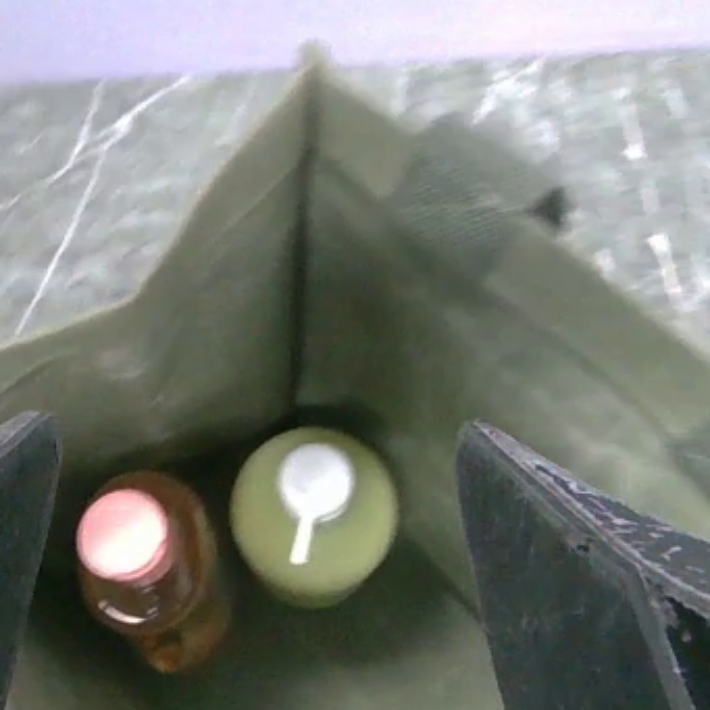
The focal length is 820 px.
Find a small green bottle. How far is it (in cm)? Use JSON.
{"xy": [313, 494], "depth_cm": 32.3}
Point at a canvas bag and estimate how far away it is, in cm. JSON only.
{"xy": [373, 280], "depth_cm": 31.1}
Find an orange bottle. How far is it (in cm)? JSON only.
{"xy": [150, 571], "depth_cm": 28.6}
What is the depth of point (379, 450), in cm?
41.9
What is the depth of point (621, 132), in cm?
58.4
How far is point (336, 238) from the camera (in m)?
0.310
